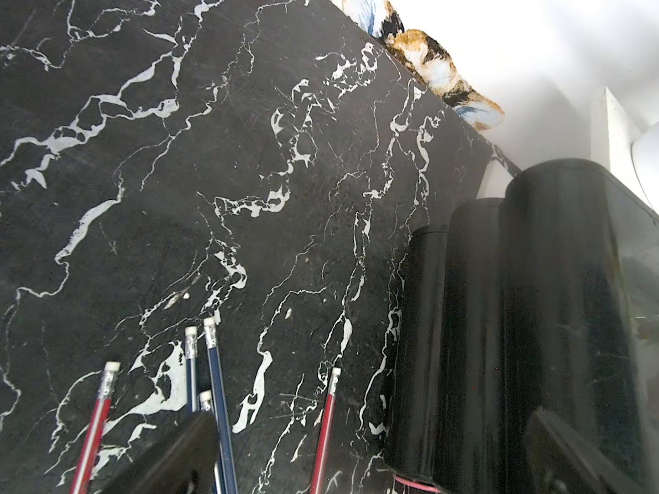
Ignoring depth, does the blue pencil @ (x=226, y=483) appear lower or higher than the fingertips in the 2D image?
lower
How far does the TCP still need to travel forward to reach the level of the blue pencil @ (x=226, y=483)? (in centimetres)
roughly 6.0 centimetres
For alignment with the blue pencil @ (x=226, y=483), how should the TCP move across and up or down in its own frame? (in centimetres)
left by 9.4 centimetres, down by 13.3 centimetres
